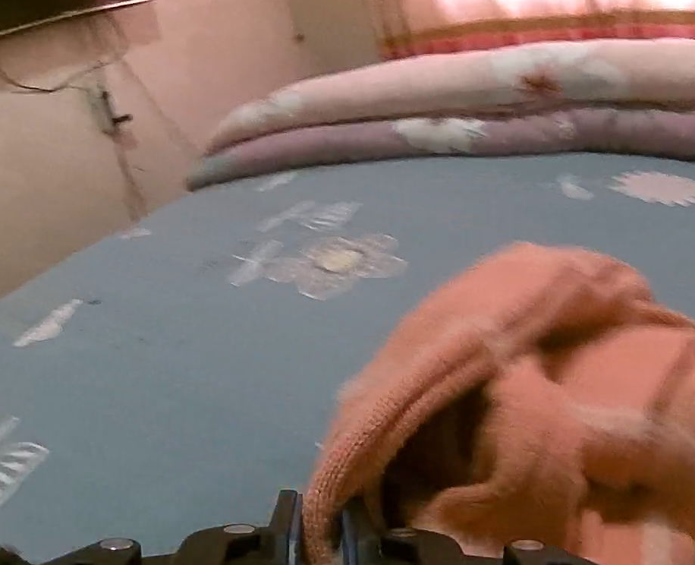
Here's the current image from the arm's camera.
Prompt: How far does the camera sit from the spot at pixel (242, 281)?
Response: 28.8 inches

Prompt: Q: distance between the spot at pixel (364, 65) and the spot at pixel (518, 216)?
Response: 88.0 inches

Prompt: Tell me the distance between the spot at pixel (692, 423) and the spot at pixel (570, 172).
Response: 29.6 inches

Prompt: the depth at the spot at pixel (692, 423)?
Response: 7.1 inches

